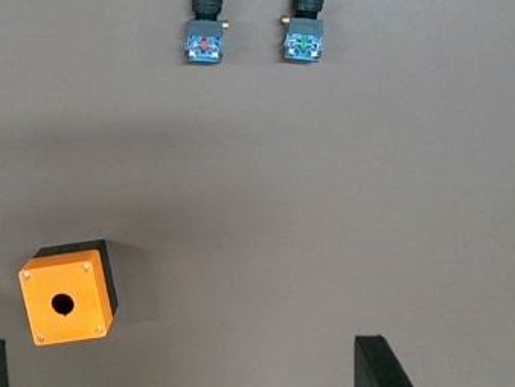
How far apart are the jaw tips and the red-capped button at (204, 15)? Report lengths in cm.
Approximately 41.8 cm
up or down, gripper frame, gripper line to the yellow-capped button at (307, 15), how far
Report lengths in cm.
12.3 cm up
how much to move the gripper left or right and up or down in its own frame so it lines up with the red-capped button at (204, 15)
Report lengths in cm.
0.1 cm to the right; 12.3 cm up
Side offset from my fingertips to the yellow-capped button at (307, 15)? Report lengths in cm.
9.5 cm to the right
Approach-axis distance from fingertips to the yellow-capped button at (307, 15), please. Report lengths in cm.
Approximately 39.8 cm
